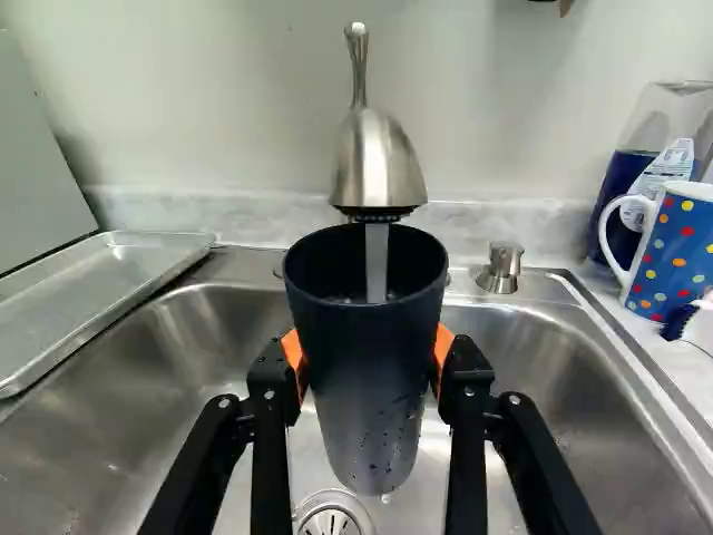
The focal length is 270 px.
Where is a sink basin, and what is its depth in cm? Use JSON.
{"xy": [202, 369], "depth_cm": 41.4}
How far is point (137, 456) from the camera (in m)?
0.322
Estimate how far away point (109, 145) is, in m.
0.455
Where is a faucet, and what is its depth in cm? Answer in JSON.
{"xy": [378, 167], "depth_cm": 12.8}
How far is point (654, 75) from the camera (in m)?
0.315
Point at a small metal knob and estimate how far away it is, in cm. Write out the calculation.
Location: (504, 269)
Opposite edges: (494, 293), (504, 240)
Apparent span = sqrt((504 - 494)^2 + (293 - 240)^2) = 54 px
Real span: about 7.0 cm
Depth = focal length * real span / apparent span = 270 * 7.0 / 54 = 35.0 cm
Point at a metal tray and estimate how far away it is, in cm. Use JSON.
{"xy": [101, 284], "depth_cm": 38.8}
